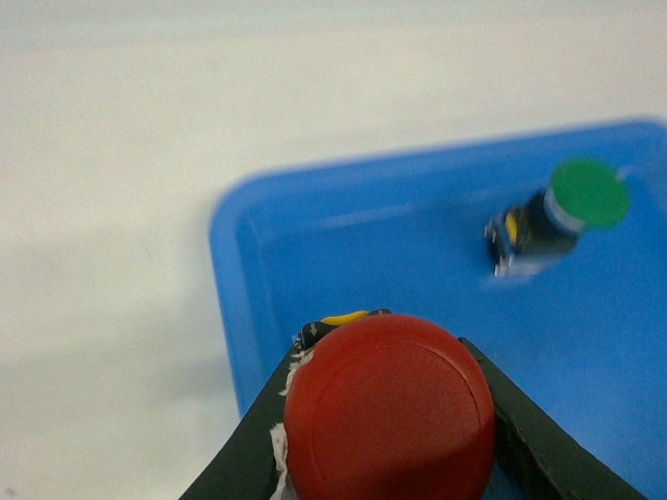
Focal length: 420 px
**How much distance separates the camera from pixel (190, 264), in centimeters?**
Pixel (190, 264) sits about 23.3 cm away.

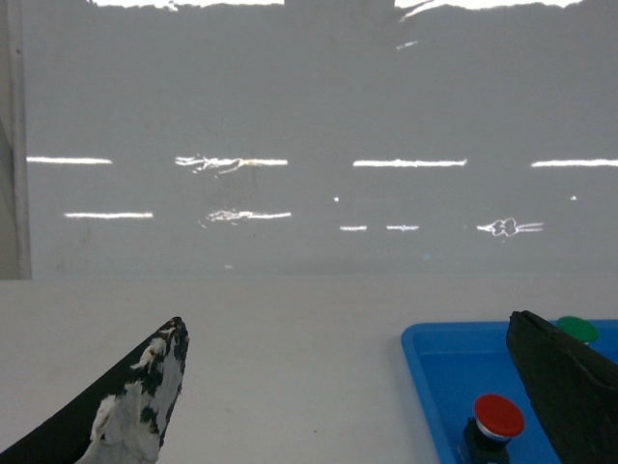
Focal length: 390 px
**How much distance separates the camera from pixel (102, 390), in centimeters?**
Pixel (102, 390) sits about 7.2 cm away.

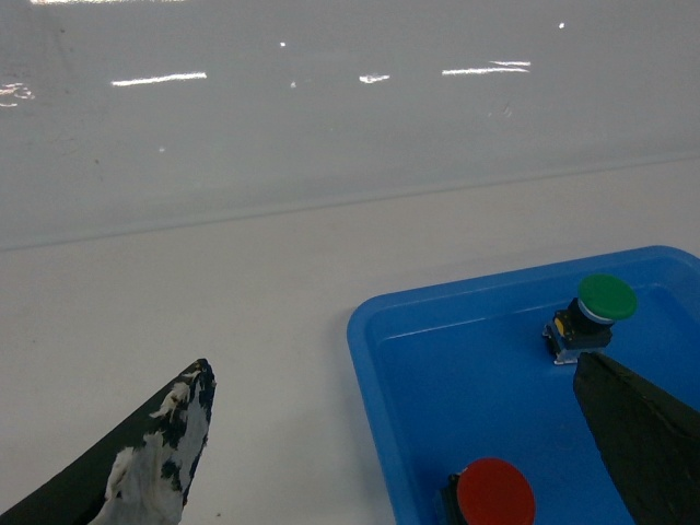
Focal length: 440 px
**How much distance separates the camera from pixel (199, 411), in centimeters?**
Pixel (199, 411) sits about 9.1 cm away.

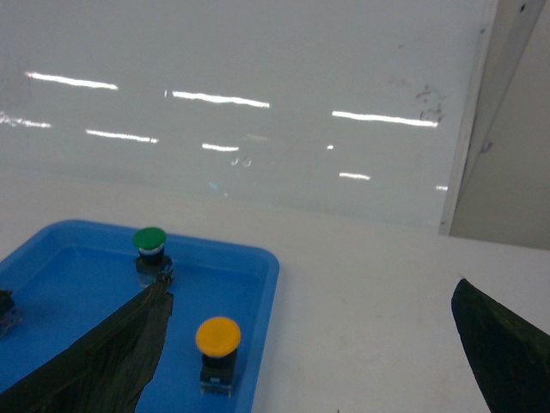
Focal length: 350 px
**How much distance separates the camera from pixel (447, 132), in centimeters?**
Pixel (447, 132) sits about 58.5 cm away.

